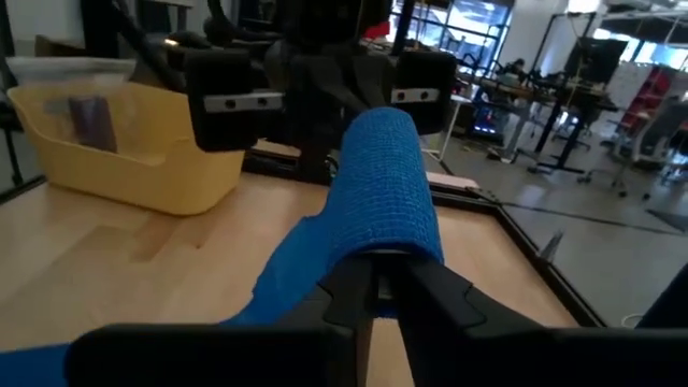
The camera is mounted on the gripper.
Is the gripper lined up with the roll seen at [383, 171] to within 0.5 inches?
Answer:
No
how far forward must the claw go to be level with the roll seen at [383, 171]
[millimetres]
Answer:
Roughly 13 millimetres ahead of the tips.
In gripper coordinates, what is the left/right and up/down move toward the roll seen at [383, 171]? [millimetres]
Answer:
Go 1 millimetre right and 23 millimetres up.
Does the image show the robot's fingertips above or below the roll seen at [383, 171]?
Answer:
In the image, the robot's fingertips are below the roll seen at [383, 171].
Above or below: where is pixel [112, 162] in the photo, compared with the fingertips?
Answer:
In the photo, pixel [112, 162] is above the fingertips.
